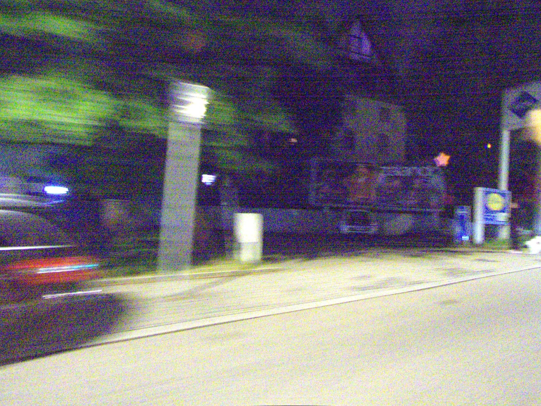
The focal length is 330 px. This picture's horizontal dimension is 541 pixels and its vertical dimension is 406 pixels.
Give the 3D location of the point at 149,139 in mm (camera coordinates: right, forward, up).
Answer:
(-2422, 6889, 1213)

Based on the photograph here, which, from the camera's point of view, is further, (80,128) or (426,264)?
(426,264)

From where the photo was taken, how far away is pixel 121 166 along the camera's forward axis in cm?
728

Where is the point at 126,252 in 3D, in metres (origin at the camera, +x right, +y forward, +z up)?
(-2.96, 7.09, -0.98)

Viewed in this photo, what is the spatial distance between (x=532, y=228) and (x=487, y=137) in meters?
4.48

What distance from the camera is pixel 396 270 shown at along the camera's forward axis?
7.22 meters

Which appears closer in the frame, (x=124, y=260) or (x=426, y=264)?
(x=124, y=260)

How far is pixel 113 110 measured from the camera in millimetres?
5654

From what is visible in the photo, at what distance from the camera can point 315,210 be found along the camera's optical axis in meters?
20.6

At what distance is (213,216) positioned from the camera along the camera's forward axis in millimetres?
20612

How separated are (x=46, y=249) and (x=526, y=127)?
18946 mm

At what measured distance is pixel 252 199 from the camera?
2064 centimetres

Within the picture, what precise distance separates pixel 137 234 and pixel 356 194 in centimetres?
1491

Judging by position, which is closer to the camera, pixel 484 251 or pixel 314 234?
pixel 484 251

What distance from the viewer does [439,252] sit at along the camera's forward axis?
997 cm

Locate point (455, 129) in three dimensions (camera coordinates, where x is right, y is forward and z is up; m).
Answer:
(9.14, 15.82, 3.46)

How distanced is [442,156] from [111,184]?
15.0m

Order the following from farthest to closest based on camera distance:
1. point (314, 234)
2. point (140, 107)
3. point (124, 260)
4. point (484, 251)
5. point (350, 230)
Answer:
point (314, 234)
point (350, 230)
point (484, 251)
point (124, 260)
point (140, 107)

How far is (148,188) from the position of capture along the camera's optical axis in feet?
23.1

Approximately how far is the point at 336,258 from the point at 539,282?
4424 millimetres

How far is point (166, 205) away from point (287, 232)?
11512 millimetres

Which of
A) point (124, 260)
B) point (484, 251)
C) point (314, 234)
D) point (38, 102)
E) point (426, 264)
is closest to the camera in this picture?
point (38, 102)

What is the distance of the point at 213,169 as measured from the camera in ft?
80.6
